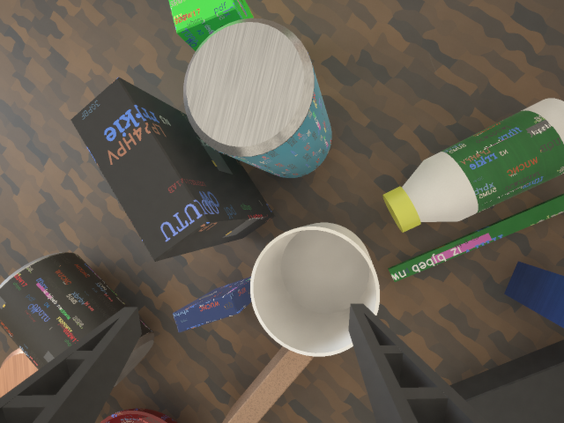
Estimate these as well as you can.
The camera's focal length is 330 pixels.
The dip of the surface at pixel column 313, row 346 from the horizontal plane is 90°.
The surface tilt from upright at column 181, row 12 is 90°.
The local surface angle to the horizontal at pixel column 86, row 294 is 74°.
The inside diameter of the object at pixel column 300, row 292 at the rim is 7.3 cm.
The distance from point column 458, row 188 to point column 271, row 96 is 13.0 cm.
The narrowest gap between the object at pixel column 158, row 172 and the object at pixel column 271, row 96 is 1.5 cm.
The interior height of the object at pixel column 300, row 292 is 7.3 cm.
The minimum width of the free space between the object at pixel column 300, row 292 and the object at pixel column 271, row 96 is 3.9 cm.
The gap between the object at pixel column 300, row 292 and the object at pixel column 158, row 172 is 2.1 cm.
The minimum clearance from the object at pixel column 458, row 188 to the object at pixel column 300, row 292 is 2.8 cm.
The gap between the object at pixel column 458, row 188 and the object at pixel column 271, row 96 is 5.2 cm.
